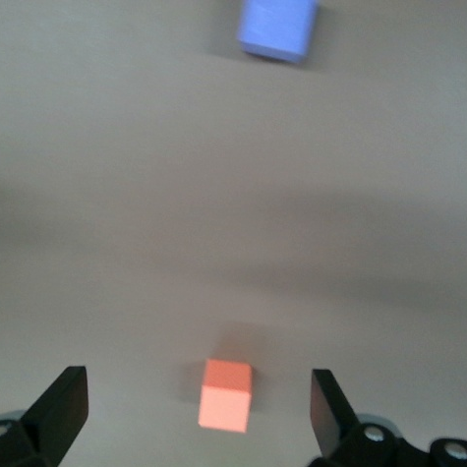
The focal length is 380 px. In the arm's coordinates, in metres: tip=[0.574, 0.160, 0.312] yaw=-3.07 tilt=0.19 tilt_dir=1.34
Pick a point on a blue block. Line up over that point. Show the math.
Blue block: at (276, 27)
Where the gripper would land: (230, 210)
Gap right in the picture ≈ 0.046 m
Gap up in the picture ≈ 0.186 m
Picture right, in the arm's axes = (cos(yaw), sin(yaw)) = (cos(-3.07), sin(-3.07)) = (-0.997, -0.072)
Picture up, in the arm's axes = (-sin(yaw), cos(yaw)) = (0.072, -0.997)
Move = gap right × picture right + gap up × picture up = 0.046 × (-0.997, -0.072) + 0.186 × (0.072, -0.997) = (-0.032, -0.189) m
Goal = tip + move = (0.574, 0.160) + (-0.032, -0.189) = (0.542, -0.029) m
Distance to move = √((-0.032)² + (-0.189)²) = 0.192 m
Already lined up (within 0.02 m)? 0.192 ≥ 0.02, so no
